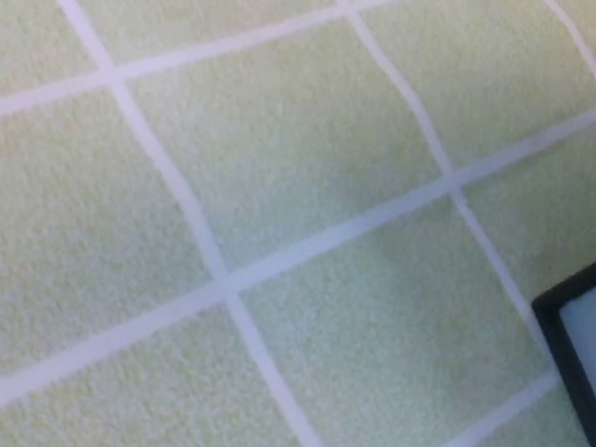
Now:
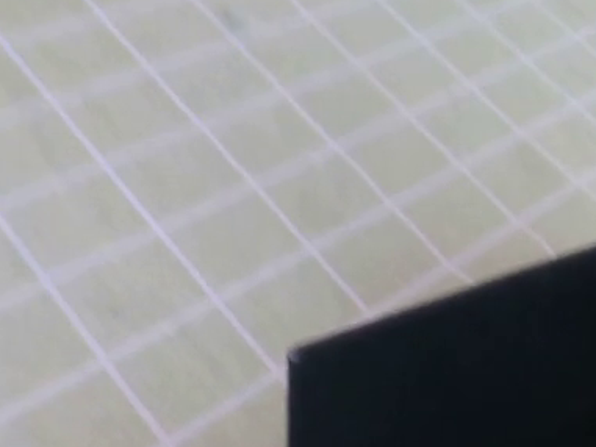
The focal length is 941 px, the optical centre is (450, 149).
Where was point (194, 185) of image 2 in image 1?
out of view
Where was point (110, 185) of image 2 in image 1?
out of view
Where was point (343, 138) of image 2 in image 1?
out of view
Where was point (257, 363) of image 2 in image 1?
out of view
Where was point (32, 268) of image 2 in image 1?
out of view
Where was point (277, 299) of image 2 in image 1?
out of view
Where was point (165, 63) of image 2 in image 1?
out of view
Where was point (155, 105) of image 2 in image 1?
out of view
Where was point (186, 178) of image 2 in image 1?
out of view
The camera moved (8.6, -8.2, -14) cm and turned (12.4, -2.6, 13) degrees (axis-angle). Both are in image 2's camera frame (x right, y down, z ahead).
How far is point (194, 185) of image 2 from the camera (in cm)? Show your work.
Same point in image 1: out of view, so can't triangulate
Depth by eye: about 40.9 cm
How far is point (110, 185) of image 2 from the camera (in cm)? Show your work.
Same point in image 1: out of view, so can't triangulate
Depth by eye: about 40.2 cm
